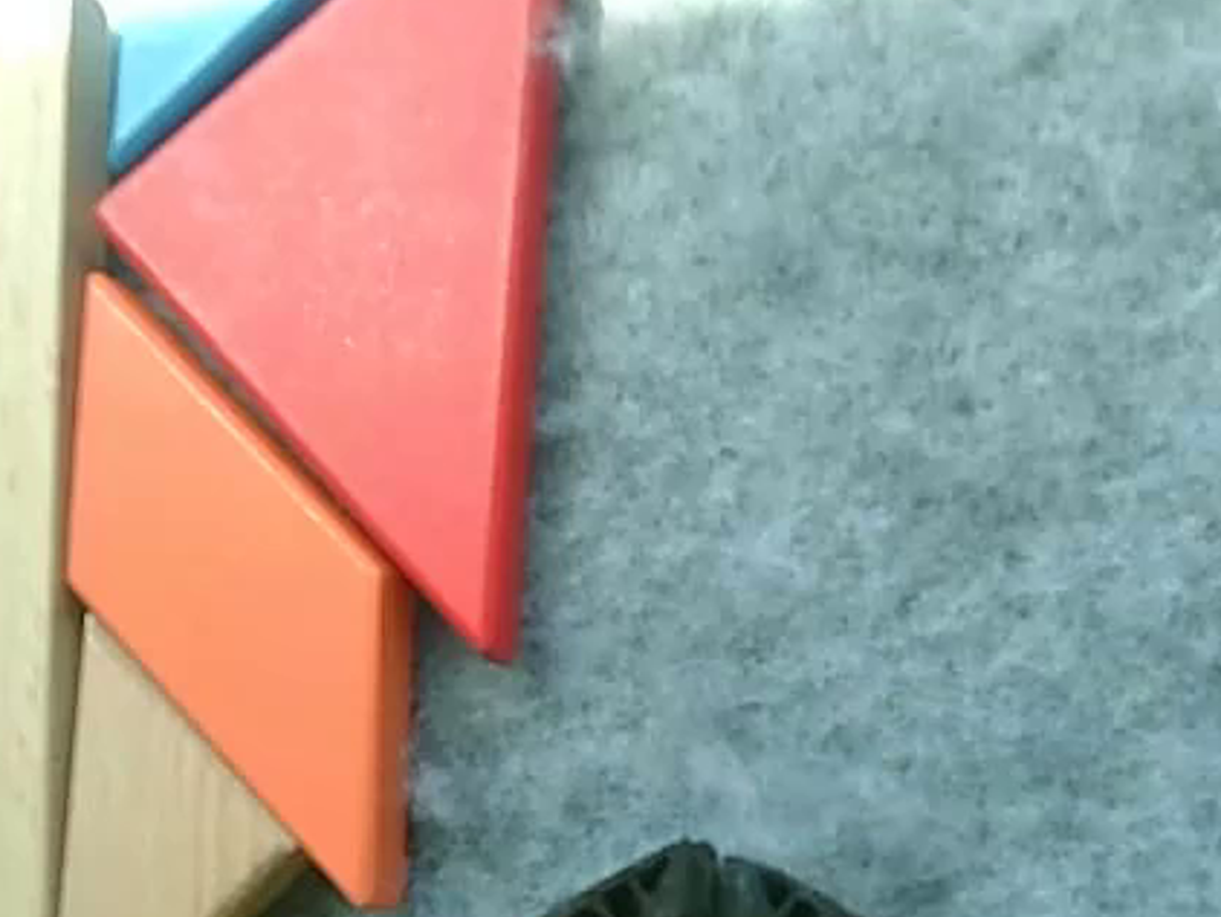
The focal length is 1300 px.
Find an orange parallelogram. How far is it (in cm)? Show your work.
Pixel: (250, 582)
Endpoints: (150, 672), (335, 506)
Size in pixels = √((335 − 150)² + (672 − 506)²) = 249 px
True size ≈ 2.5 cm
Distance = focal length × true size ÷ size in pixels = 1300 × 2.5 ÷ 249 = 13.1 cm
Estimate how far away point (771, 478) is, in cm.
14.4
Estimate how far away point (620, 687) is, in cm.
14.1
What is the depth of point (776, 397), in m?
0.145
